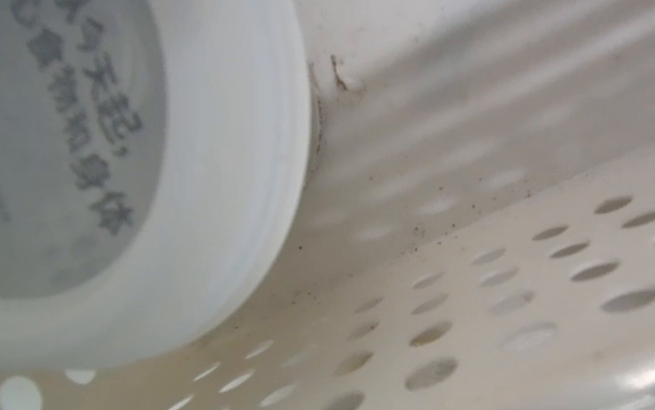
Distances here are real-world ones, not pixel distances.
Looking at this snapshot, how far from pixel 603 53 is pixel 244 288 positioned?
0.341 ft

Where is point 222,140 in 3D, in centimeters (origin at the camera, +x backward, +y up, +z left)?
(-6.8, 0.7, 1.2)

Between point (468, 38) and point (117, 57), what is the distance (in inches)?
3.46

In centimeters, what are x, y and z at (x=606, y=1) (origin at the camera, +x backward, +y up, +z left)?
(-12.3, 4.5, -6.7)

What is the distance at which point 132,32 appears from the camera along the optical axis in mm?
68

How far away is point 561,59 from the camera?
12.6 centimetres

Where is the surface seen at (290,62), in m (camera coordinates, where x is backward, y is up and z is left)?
(-0.071, 0.017, 0.004)

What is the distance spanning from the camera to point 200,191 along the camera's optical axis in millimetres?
68

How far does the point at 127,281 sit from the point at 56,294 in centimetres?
1.1

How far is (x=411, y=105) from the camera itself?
13.5 cm

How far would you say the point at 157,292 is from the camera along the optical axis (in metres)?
0.069

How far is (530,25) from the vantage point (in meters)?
0.127

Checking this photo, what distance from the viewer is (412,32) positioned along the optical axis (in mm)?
133

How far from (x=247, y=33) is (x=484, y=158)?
0.267ft

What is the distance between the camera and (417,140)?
135 millimetres

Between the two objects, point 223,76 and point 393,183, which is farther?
point 393,183

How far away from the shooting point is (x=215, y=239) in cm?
6.9

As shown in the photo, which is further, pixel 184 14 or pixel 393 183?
pixel 393 183

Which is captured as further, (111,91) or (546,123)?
(546,123)

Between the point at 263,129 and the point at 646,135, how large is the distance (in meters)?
0.103
